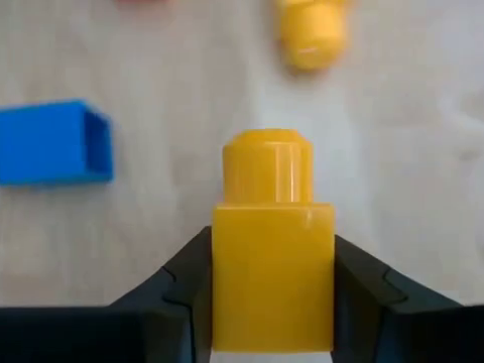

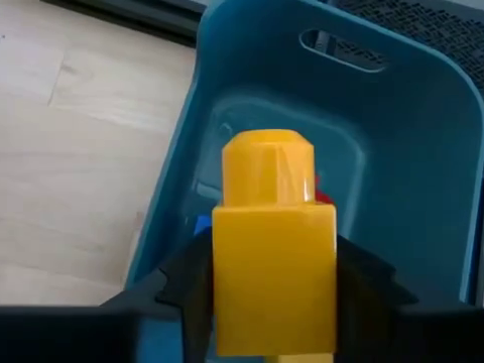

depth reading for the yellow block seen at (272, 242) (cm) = 8.4
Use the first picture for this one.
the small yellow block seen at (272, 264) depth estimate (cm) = 8.2
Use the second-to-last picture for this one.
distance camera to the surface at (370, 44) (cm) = 17.1
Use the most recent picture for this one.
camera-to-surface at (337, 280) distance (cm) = 8.3
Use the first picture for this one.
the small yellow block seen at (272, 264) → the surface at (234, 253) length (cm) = 1.0
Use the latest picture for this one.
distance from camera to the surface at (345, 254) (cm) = 8.4
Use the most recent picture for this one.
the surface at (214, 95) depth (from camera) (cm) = 20.0
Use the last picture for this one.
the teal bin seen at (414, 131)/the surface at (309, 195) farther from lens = teal bin seen at (414, 131)
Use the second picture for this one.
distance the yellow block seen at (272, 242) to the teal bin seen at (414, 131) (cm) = 14.7
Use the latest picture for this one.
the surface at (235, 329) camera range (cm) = 8.4
